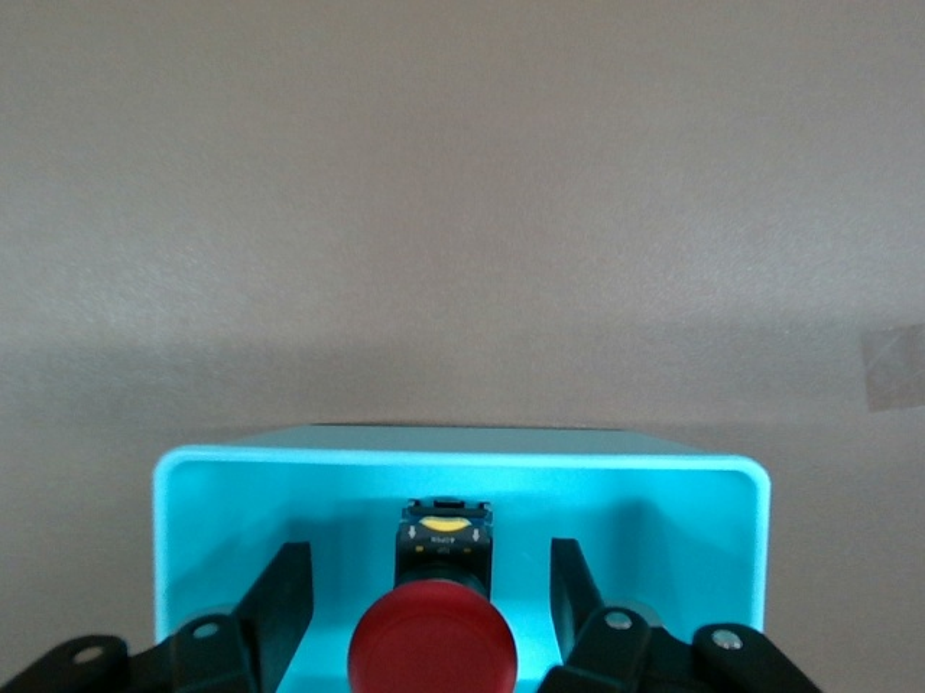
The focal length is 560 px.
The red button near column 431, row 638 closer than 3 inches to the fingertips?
Yep

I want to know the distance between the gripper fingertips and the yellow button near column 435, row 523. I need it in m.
0.016

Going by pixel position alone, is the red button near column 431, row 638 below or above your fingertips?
Below

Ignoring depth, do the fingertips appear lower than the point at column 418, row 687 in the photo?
Nope

